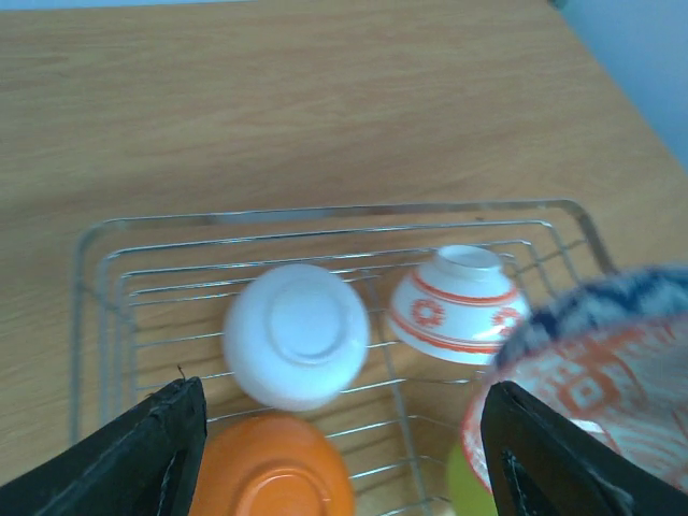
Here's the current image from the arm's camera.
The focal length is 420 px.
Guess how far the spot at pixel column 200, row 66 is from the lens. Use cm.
45.3 centimeters.

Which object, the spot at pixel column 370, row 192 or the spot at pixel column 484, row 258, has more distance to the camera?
The spot at pixel column 370, row 192.

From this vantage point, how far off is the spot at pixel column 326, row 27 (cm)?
54.3 centimeters.

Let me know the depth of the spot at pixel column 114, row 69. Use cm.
41.8 centimeters.

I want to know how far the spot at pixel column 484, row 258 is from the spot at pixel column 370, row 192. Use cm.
16.9 centimeters.

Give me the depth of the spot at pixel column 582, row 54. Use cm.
72.2 centimeters.

